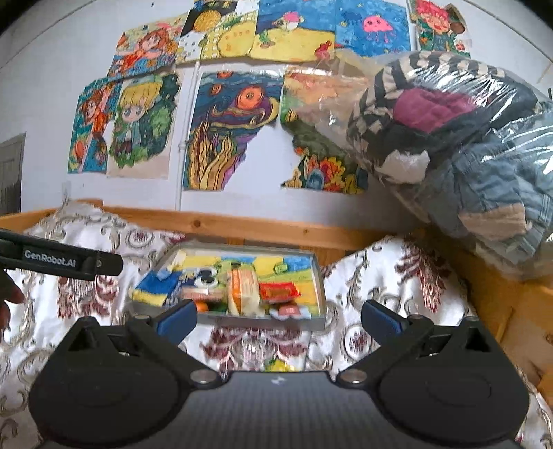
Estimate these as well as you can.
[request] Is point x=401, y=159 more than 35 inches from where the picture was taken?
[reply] No
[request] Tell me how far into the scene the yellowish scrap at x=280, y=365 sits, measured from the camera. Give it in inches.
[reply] 13.7
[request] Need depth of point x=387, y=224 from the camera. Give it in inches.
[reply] 26.6
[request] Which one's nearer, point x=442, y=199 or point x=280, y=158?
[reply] point x=442, y=199
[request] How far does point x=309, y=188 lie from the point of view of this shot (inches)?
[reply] 26.8
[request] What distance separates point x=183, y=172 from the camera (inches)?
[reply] 27.3
